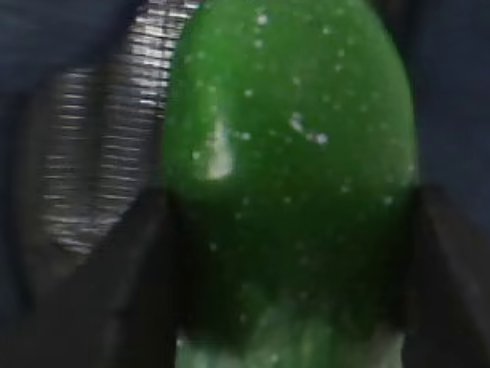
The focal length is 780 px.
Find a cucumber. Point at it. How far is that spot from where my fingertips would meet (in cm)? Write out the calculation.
Where the fingertips would meet: at (289, 241), depth ≈ 12.1 cm
Cucumber: at (290, 152), depth ≈ 10.6 cm
Ahead = object depth - fingertip depth = 10.6 - 12.1 = -1.5 cm
Right of the fingertips ≈ 0.0 cm
Down from the fingertips ≈ -1.5 cm
Distance = √(ahead² + right² + down²) = √((-1.5)² + 0.0² + (-1.5)²) = 2.1 cm
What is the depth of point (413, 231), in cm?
10.7
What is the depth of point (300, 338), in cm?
11.2
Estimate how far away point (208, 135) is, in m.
0.108
